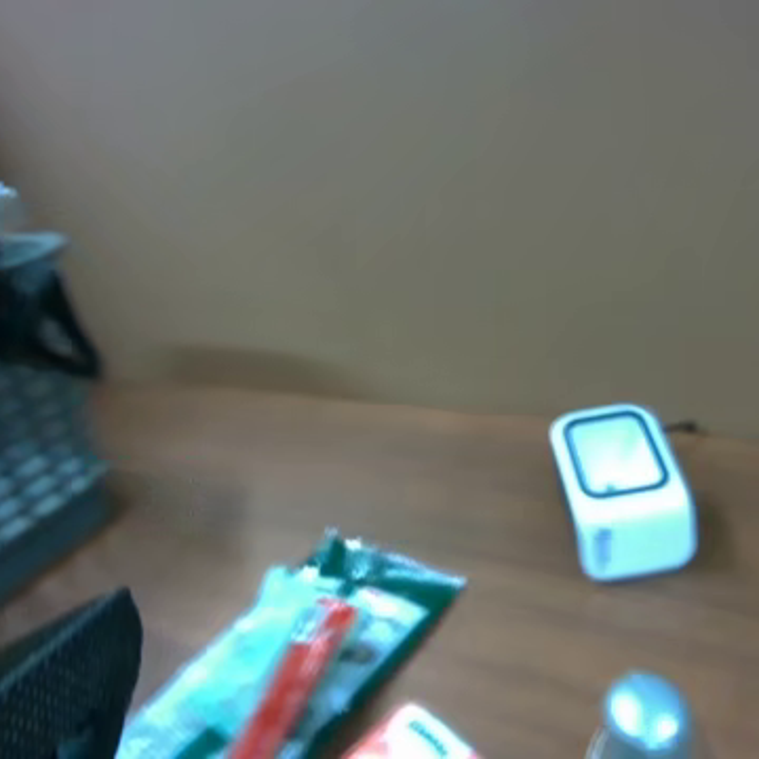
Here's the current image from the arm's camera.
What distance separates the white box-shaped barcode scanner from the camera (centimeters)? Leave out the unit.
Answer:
52.5
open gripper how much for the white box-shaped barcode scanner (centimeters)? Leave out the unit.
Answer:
9.4
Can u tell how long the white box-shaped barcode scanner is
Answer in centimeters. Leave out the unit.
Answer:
14.0
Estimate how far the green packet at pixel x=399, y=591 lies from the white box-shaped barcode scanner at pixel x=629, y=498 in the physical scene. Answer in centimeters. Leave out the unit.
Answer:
19.5
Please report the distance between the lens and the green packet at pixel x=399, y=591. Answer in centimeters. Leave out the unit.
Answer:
54.2
